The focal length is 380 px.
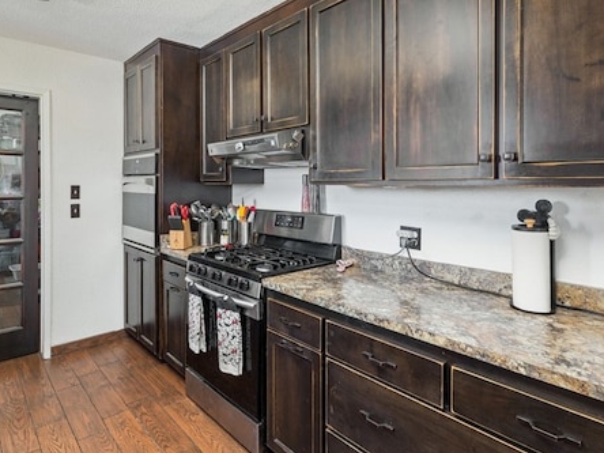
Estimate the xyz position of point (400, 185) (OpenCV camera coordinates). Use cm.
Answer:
(44, -19, 178)

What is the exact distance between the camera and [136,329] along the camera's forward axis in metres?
3.18

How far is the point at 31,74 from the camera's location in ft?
8.90

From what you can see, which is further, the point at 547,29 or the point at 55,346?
the point at 55,346

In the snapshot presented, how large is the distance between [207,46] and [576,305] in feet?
9.15

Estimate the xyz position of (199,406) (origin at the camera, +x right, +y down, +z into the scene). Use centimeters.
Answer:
(-66, 112, 240)

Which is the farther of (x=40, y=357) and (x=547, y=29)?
(x=40, y=357)

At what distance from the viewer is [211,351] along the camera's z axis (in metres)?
2.26

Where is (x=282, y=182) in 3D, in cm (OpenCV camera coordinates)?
(-16, -33, 277)

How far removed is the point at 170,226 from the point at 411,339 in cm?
198

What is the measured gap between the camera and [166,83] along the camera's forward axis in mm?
2762

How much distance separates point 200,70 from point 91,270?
1.94 m

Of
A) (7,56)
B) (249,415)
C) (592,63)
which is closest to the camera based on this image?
(592,63)

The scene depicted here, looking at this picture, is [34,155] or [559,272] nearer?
[559,272]

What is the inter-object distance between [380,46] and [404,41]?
12 centimetres

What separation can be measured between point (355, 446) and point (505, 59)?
1.57m

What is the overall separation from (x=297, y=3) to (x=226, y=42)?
29.2 inches

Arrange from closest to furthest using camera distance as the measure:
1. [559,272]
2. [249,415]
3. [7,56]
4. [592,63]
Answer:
[592,63], [559,272], [249,415], [7,56]

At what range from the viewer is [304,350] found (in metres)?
1.74

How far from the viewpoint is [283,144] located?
2.04 meters

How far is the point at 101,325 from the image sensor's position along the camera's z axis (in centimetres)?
323

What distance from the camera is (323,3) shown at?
196 cm

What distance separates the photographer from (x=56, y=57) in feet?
9.24
